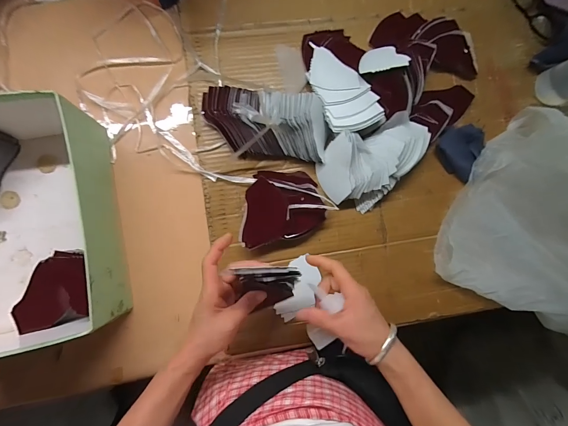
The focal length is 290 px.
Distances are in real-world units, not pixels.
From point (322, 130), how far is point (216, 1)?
0.937 feet

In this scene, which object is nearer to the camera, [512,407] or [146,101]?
[146,101]

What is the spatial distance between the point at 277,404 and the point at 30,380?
392mm

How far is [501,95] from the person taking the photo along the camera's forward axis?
1.748ft

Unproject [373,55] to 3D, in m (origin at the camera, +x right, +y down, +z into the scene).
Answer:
(0.149, -0.263, 0.489)

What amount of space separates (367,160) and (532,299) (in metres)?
0.360

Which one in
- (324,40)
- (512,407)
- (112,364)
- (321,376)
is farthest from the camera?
(512,407)

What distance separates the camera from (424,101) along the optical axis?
51.0 centimetres

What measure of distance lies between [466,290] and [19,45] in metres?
0.828

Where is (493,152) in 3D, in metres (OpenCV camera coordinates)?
(0.351, -0.102, 0.489)

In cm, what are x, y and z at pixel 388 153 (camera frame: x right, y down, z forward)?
(16.2, -9.3, 45.3)

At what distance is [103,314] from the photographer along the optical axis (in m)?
0.367

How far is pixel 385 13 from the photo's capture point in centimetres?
51.9

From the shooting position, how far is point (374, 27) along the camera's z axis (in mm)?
516

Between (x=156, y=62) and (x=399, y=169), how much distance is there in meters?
0.432

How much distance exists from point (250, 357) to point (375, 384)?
18.9cm

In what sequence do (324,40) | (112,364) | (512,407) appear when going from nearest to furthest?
(112,364)
(324,40)
(512,407)

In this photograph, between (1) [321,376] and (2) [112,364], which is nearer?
(1) [321,376]

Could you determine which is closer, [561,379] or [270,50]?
[270,50]

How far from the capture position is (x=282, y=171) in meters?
0.490

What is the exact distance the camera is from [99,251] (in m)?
0.368

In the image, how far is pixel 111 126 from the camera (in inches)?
18.58

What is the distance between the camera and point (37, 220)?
0.456m
